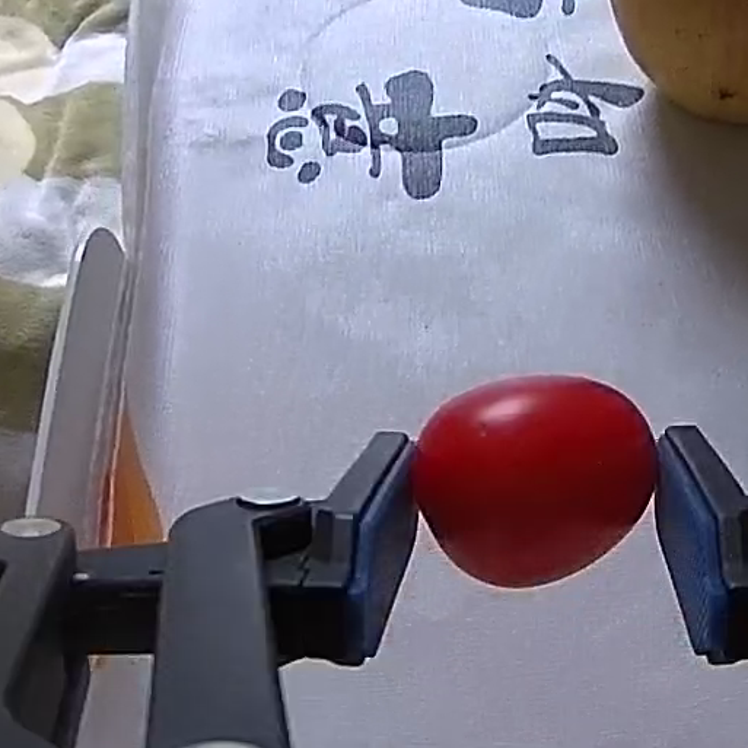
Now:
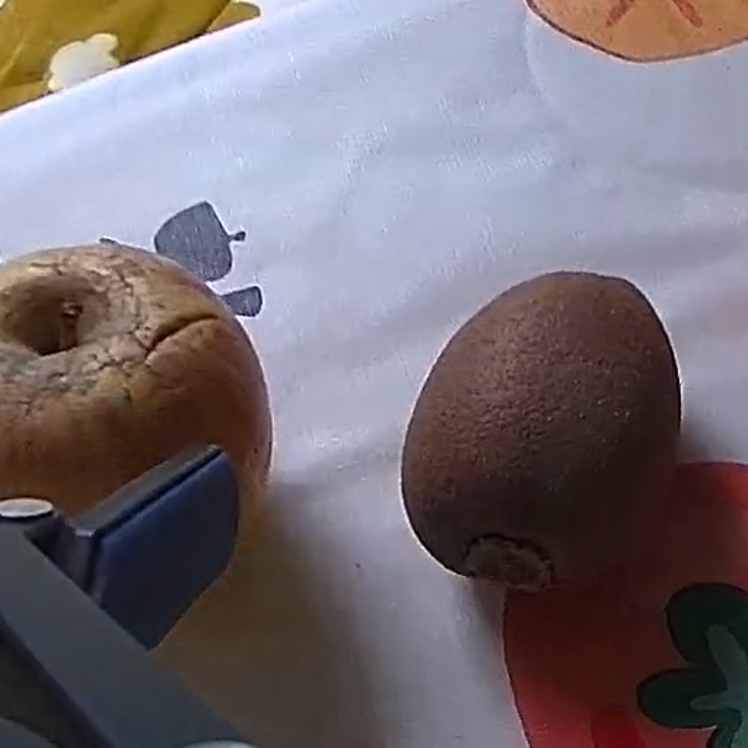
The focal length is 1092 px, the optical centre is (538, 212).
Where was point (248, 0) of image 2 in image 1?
out of view
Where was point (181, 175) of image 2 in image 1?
out of view
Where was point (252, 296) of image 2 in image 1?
out of view
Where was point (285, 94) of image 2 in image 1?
out of view
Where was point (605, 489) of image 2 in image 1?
out of view
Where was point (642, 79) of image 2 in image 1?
out of view
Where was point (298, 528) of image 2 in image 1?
out of view
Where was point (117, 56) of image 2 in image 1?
out of view
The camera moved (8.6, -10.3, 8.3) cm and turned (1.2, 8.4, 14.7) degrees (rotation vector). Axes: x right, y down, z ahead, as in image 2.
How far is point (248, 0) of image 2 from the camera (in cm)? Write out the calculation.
Match in image 1: out of view, so can't triangulate
Depth: about 63.7 cm
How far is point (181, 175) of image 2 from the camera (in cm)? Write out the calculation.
Match in image 1: out of view, so can't triangulate
Depth: about 28.8 cm
